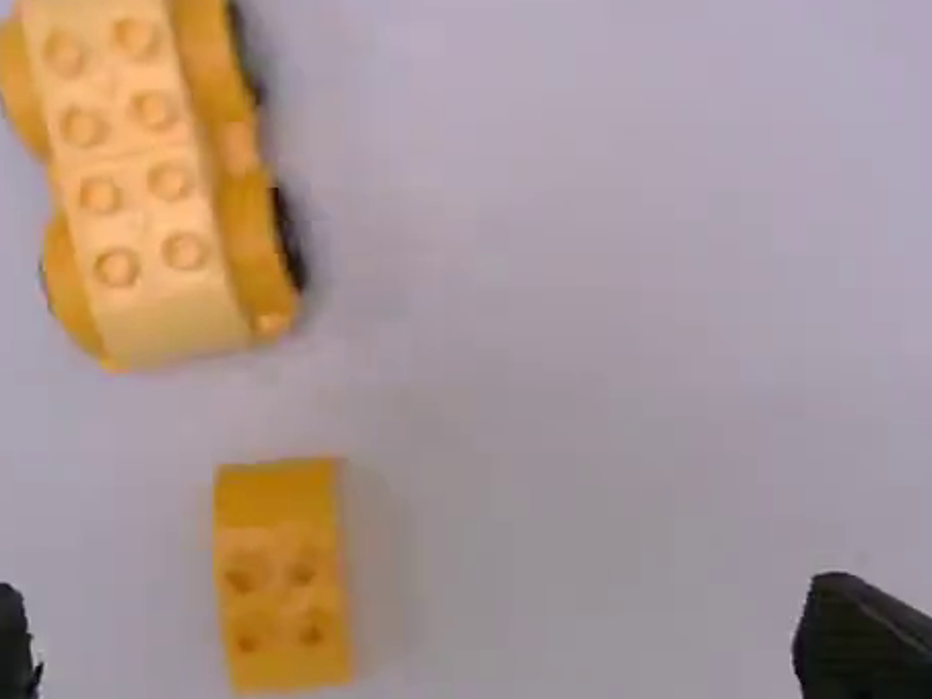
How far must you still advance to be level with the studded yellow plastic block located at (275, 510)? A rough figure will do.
About 0.09 meters along the axis.
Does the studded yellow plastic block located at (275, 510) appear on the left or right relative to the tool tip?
Going by the photo, left.
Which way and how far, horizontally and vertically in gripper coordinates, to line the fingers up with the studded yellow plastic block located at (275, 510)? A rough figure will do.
It's 0.03 meters to the left and 0.05 meters down.
